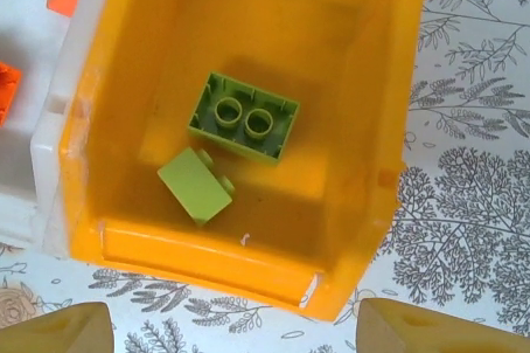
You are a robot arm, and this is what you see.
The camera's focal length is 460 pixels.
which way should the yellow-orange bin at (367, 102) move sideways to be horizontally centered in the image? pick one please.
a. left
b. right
a. left
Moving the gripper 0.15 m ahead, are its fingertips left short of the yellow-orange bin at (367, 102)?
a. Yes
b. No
b. No
